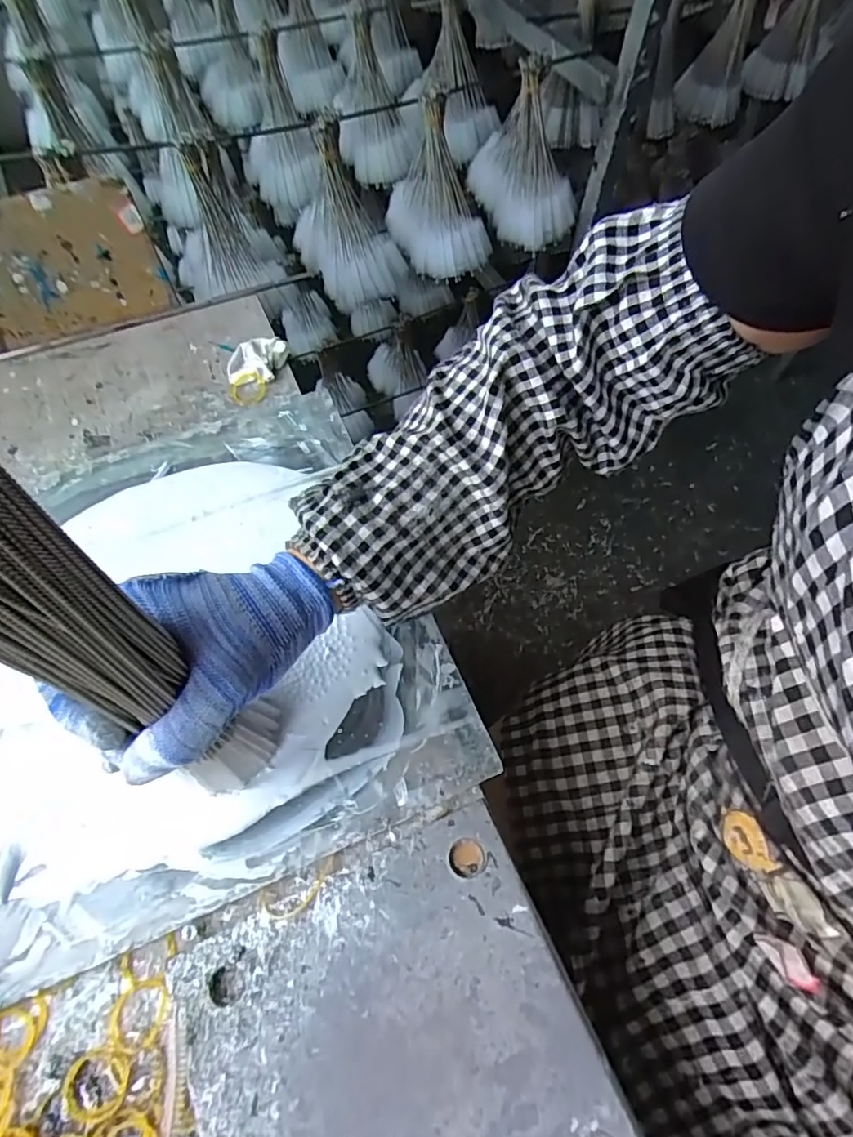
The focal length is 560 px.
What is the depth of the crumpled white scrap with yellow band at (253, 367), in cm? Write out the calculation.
Edge pixels: (276, 337), (236, 402)
True span ~ 6.8 cm
Span in the image = sqrt((276 - 236)**2 + (402 - 337)**2) = 76 px
Distance from the camera = focal length * true span / span in the image = 560 * 6.8 / 76 = 50.1 cm
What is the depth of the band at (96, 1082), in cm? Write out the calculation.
Edge pixels: (95, 1050), (95, 1125)
True span ~ 3.7 cm
Span in the image = 1125 - 1050 = 75 px
Distance from the camera = focal length * true span / span in the image = 560 * 3.7 / 75 = 27.6 cm
